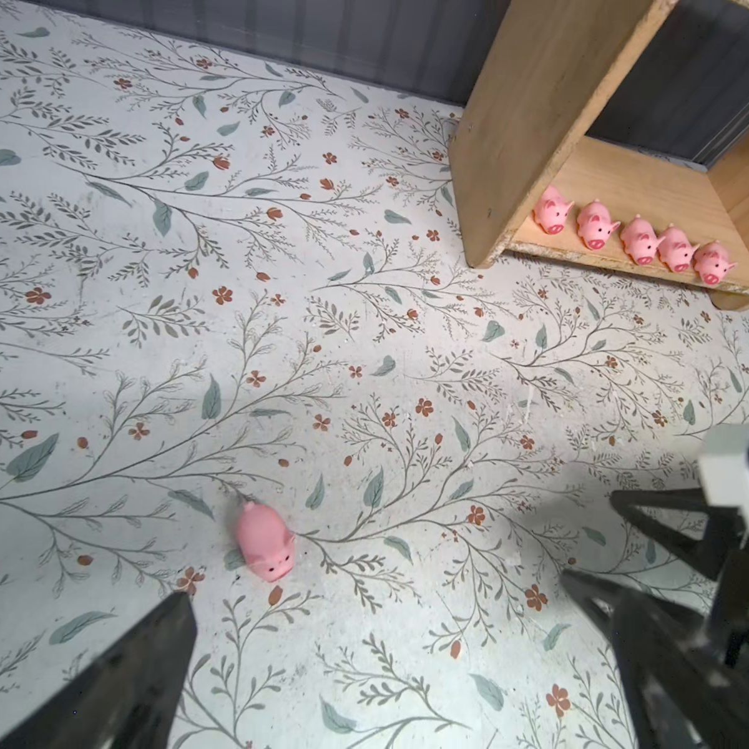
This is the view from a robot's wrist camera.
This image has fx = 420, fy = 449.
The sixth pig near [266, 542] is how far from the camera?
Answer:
0.270 meters
